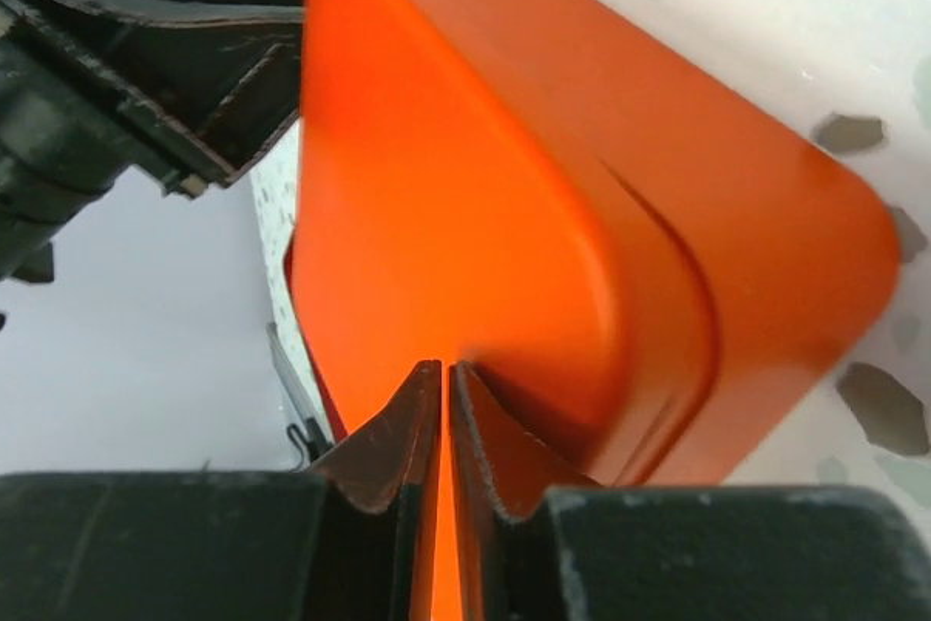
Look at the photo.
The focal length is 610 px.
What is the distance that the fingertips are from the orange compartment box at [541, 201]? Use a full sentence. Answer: The separation between the fingertips and the orange compartment box measures 5.8 centimetres.
